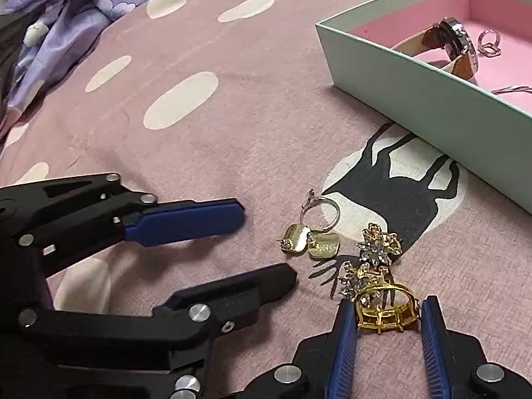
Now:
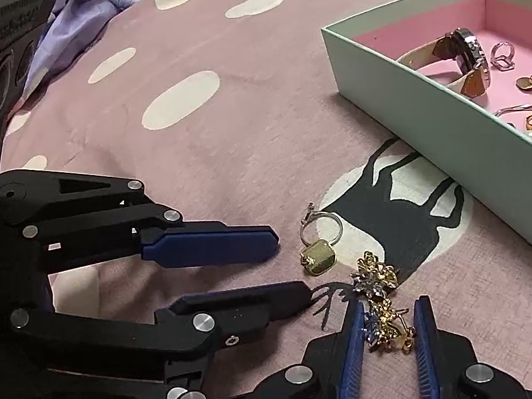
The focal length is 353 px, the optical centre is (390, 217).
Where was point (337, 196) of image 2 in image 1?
[339, 177]
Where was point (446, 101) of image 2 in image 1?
[440, 82]
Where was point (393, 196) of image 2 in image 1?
[392, 174]
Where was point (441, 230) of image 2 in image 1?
[439, 201]
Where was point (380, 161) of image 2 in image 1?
[378, 143]
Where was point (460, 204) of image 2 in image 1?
[456, 178]
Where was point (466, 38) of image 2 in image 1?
[453, 26]
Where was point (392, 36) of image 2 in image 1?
[382, 29]
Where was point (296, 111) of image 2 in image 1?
[294, 103]
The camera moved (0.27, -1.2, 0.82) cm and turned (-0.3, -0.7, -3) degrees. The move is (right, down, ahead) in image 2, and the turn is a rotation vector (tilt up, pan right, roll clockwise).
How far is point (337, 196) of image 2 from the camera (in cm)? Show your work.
Match in image 1: (339, 177)
Lens distortion: small
Without the rotation = (339, 177) rotated by (0.3, 0.7, 3) degrees = (346, 173)
Shift in y = 173 − 196 = -23 px
Pixels from centre = 173 − 217 = -44 px
Depth = (focal length × move down − pixels from centre × move ahead) ÷ shift = (353 × (-1.2) − (-44) × 0.82) ÷ (-23) = (-423.6 − (-36.08)) ÷ (-23) = -387.52 ÷ (-23) = 16.8 cm
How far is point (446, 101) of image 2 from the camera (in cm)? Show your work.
Match in image 1: (440, 82)
Lens distortion: too large to triangulate
Depth by eye ≈ 13.4 cm
